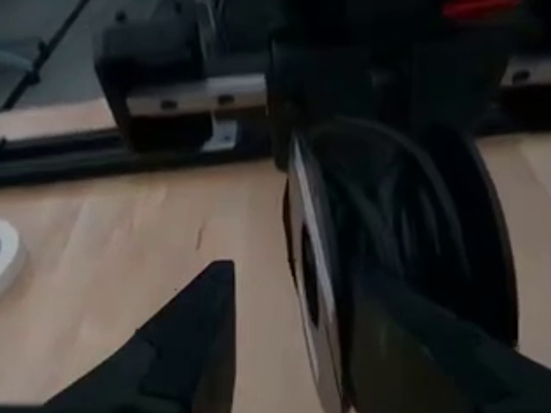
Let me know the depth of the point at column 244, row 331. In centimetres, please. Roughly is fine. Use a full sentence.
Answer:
From the viewpoint of this photo, the point at column 244, row 331 is 42 centimetres away.
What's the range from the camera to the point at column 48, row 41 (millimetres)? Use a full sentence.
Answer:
Measured from the camera, the point at column 48, row 41 is 3098 millimetres away.
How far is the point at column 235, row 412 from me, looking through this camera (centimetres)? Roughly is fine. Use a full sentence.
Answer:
The distance from the camera to the point at column 235, row 412 is 37 centimetres.
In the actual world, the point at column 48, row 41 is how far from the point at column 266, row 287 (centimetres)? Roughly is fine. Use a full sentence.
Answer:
Going straight from the point at column 48, row 41 to the point at column 266, row 287 covers 310 centimetres.
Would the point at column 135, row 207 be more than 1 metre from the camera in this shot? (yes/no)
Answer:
No.
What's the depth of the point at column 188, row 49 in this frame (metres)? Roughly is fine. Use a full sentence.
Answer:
The distance between the lens and the point at column 188, row 49 is 0.18 metres.
